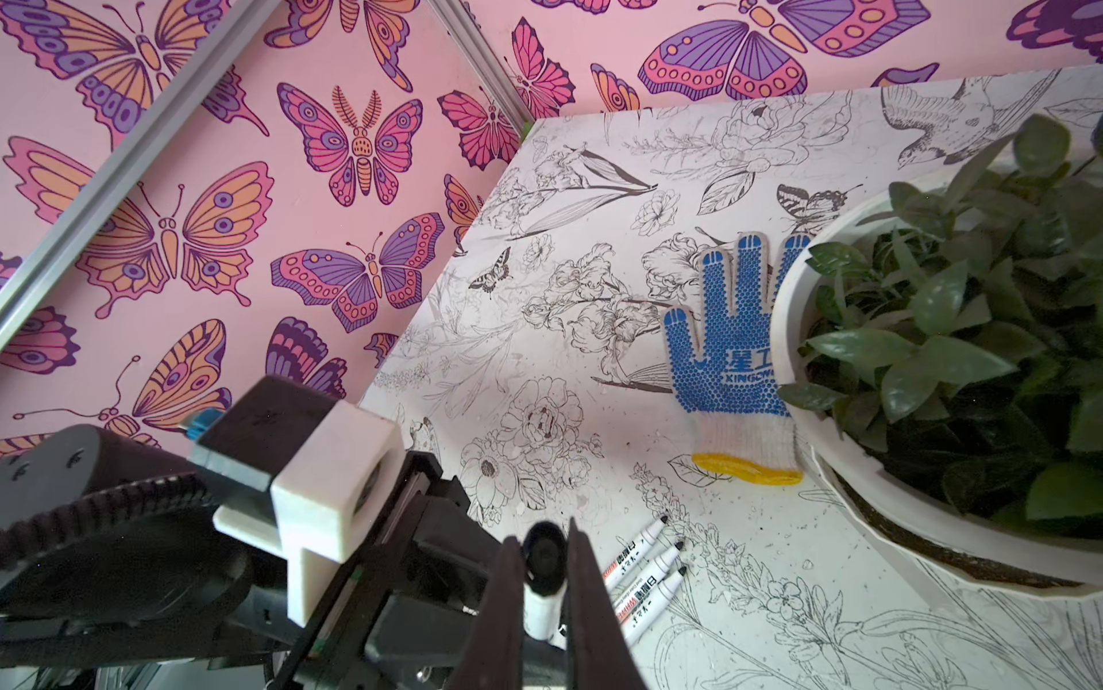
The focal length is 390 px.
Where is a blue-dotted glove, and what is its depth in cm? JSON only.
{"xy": [721, 375], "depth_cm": 34.3}
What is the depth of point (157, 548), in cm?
14.6
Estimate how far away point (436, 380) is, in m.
0.573
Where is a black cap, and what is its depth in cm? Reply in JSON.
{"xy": [546, 542], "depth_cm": 8.7}
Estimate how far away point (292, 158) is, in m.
0.577
